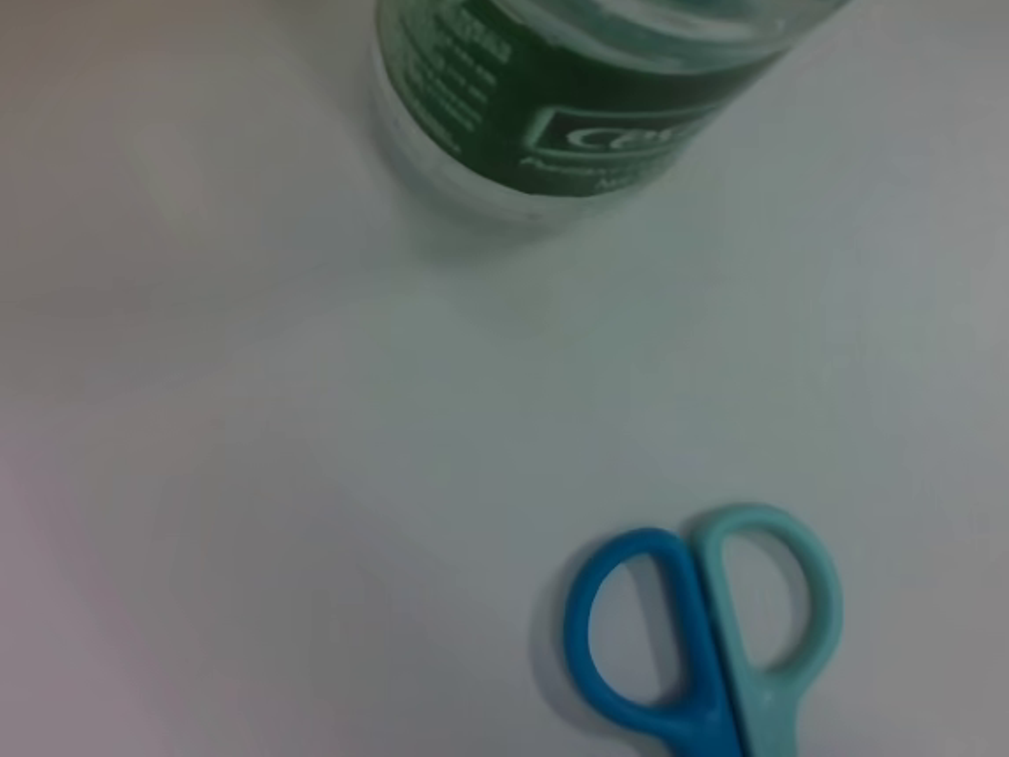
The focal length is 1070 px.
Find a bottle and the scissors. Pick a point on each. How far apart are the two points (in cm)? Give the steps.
Bottle: at (557, 48), depth ≈ 12.5 cm
Scissors: at (736, 708), depth ≈ 19.4 cm
Gap across the image ≈ 10.5 cm
Depth gap = 19.4 - 12.5 = 6.9 cm
Distance = √(gap across the image² + depth gap²) = √(10.5² + 6.9²) = 12.6 cm
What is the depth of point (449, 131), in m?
0.17
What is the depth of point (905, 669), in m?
0.21
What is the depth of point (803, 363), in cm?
21.1
